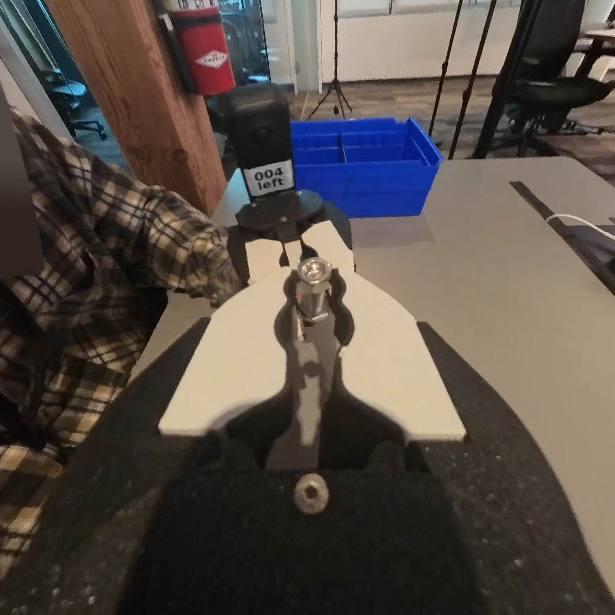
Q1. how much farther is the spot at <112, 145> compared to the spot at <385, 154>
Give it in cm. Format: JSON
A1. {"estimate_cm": 231.3}

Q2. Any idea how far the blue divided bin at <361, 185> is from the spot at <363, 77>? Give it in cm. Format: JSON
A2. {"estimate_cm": 481.4}

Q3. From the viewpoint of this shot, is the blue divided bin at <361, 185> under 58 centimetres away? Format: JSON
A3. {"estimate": true}

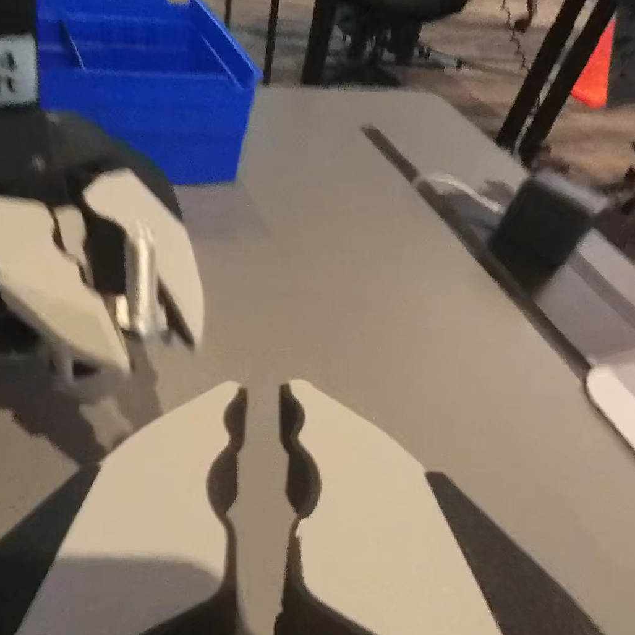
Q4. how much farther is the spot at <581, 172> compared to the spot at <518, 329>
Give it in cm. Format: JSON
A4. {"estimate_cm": 234.3}

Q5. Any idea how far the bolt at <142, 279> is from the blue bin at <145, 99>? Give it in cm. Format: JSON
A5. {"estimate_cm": 34.6}

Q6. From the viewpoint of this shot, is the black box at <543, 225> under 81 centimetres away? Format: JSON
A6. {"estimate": true}

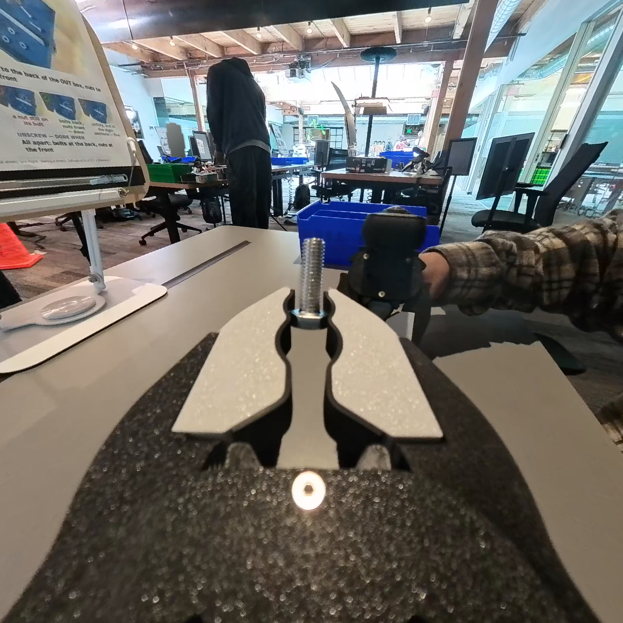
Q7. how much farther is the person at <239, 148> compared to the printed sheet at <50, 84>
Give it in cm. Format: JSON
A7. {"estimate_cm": 131.1}

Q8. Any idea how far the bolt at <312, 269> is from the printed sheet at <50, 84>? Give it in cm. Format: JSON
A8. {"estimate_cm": 43.6}

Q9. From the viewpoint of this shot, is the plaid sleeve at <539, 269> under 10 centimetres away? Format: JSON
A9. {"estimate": false}

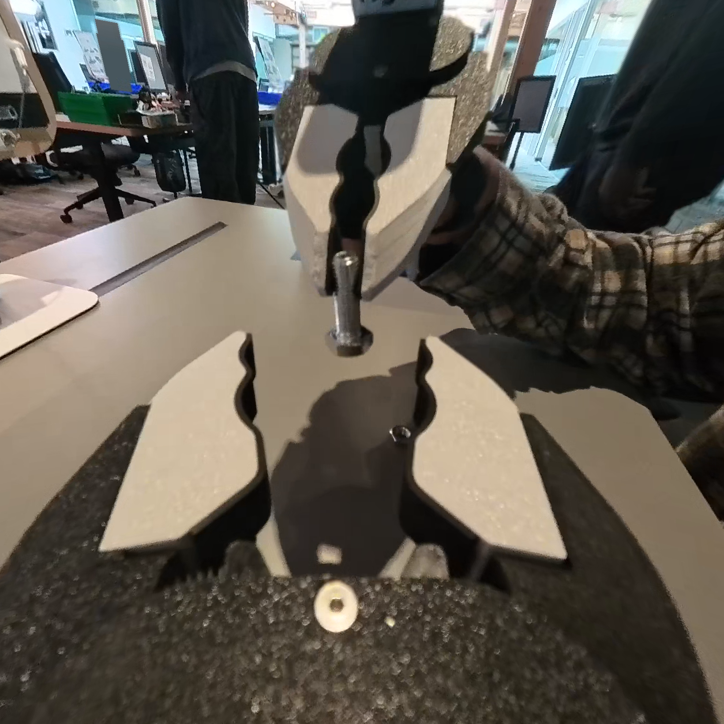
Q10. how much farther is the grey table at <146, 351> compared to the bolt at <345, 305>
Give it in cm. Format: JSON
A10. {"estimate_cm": 19.5}

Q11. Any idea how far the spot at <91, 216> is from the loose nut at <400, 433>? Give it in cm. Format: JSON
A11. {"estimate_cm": 351.9}

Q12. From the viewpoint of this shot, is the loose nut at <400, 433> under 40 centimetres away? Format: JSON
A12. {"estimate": true}

